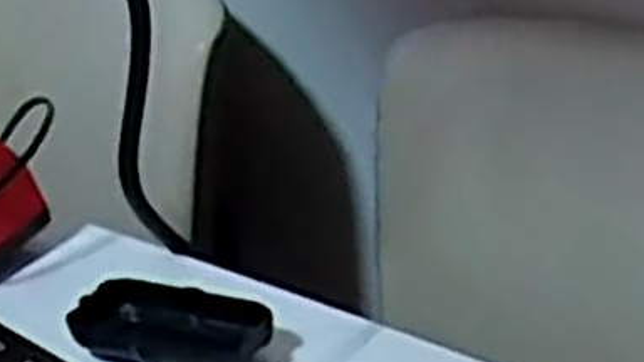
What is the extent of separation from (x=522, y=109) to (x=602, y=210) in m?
0.085

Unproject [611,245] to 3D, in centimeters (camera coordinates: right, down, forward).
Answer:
(19.3, 4.3, 83.7)

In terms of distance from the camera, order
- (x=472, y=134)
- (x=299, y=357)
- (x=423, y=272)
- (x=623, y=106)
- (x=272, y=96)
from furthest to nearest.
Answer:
1. (x=272, y=96)
2. (x=423, y=272)
3. (x=472, y=134)
4. (x=623, y=106)
5. (x=299, y=357)

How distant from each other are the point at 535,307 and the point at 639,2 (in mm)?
279

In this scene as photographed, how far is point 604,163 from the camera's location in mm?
805

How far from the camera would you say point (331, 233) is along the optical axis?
1.104 m

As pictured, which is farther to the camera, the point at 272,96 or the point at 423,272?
the point at 272,96

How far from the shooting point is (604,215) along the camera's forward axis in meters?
0.828

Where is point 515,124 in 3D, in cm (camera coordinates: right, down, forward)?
(12.8, -3.7, 83.3)

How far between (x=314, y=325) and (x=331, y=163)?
39.6 cm

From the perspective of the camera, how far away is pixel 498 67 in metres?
0.816

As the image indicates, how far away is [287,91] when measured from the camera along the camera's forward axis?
1061 mm

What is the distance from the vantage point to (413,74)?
857 mm

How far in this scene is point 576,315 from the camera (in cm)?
88.4

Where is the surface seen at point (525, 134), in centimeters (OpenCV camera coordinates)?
(13.5, -3.0, 83.2)

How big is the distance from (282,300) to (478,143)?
0.214 meters

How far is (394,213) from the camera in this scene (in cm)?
93.2

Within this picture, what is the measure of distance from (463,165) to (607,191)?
0.354 feet

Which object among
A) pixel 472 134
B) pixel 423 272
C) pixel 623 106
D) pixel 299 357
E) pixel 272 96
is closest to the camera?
pixel 299 357

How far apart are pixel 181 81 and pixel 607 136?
30.7 centimetres

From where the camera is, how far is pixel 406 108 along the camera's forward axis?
87.6cm

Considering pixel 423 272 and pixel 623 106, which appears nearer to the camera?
pixel 623 106
